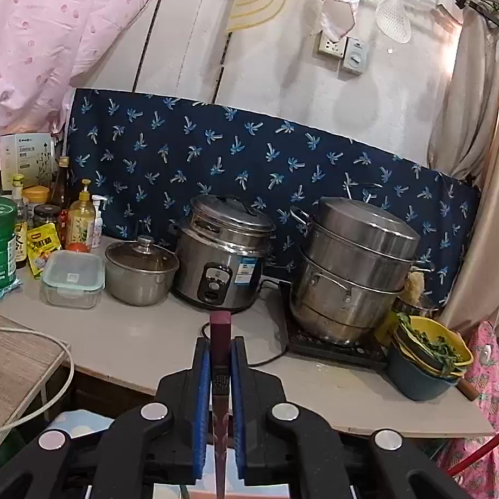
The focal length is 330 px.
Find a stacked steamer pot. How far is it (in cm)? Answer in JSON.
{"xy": [355, 271], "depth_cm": 69.1}
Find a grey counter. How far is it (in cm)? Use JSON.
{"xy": [138, 336], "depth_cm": 69.0}
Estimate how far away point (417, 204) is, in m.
0.980
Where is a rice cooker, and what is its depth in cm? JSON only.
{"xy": [222, 255], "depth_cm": 79.6}
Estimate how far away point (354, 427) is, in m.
0.567
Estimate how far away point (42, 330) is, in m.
0.607
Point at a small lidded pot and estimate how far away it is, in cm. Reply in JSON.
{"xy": [140, 269], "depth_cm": 76.6}
